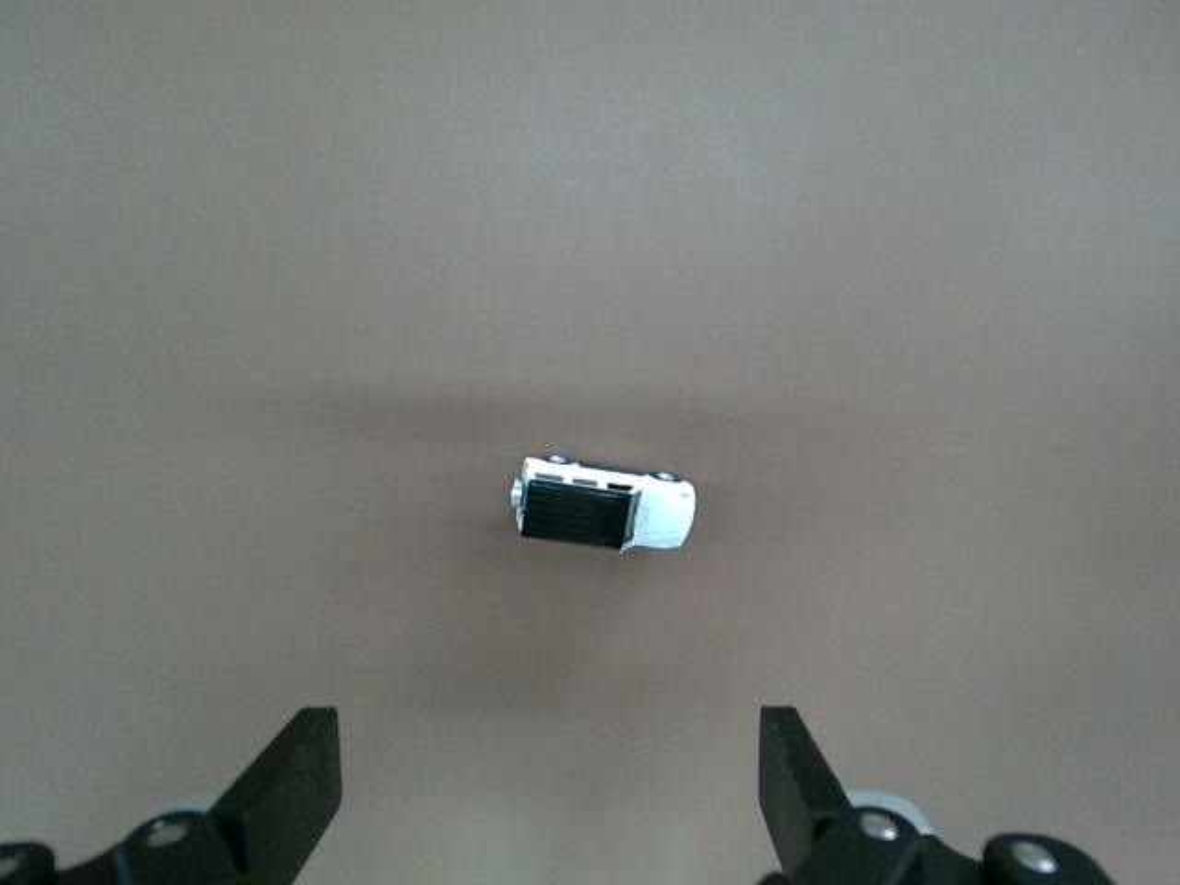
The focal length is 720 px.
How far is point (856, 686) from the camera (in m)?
0.576
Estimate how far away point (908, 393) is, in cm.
51.5
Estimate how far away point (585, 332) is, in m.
0.500
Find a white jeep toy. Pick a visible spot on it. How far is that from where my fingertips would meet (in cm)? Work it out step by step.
Where the fingertips would meet: pixel (550, 720), depth ≈ 16.4 cm
White jeep toy: pixel (576, 502), depth ≈ 48.0 cm
Ahead = object depth - fingertip depth = 48.0 - 16.4 = 31.6 cm
Right of the fingertips ≈ -0.3 cm
Down from the fingertips ≈ -2.7 cm
Total distance = √(ahead² + right² + down²) = √(31.6² + (-0.3)² + (-2.7)²) = 31.7 cm
